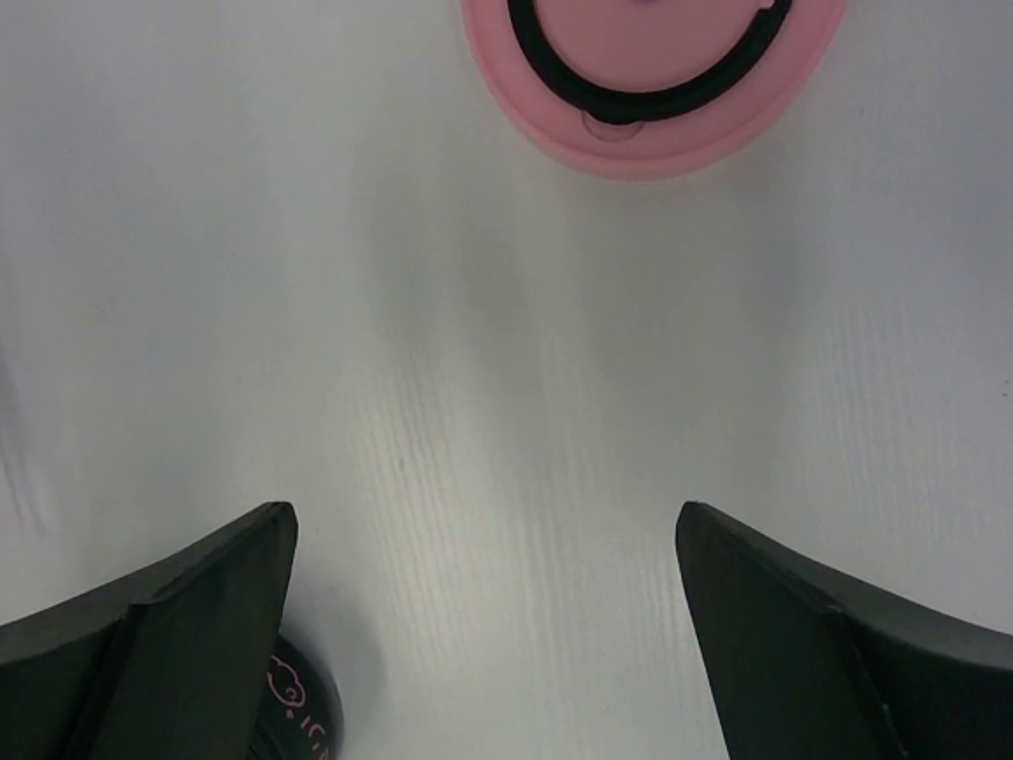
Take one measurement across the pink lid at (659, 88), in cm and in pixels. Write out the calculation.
Real size ≈ 9.8 cm
Edge pixels: (490, 88), (797, 88)
Apparent size = 797 - 490 = 307 px
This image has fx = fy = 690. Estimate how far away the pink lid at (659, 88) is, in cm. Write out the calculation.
Depth = focal length · real size / apparent size = 690 · 9.8 / 307 = 22.0 cm
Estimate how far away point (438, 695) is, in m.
0.305
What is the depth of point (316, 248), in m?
0.275
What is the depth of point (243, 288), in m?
0.285
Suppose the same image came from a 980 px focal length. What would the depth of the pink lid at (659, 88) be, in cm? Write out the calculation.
Depth = focal length · real size / apparent size = 980 · 9.8 / 307 = 31.3 cm
